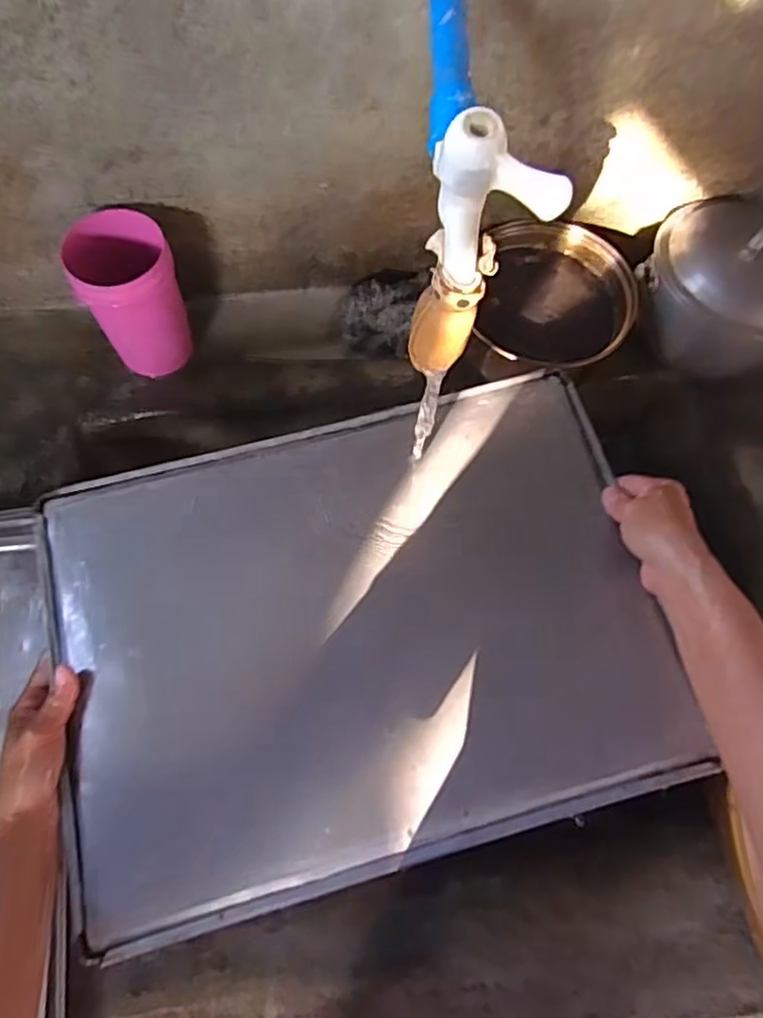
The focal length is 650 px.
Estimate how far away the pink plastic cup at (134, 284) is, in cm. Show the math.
Edge pixels: (97, 210), (168, 375)
Actual size ~ 16.9 cm
Apparent size = sqrt((168 - 97)**2 + (375 - 210)**2) = 180 px
Distance from the camera = focal length * actual size / apparent size = 650 * 16.9 / 180 = 61.0 cm
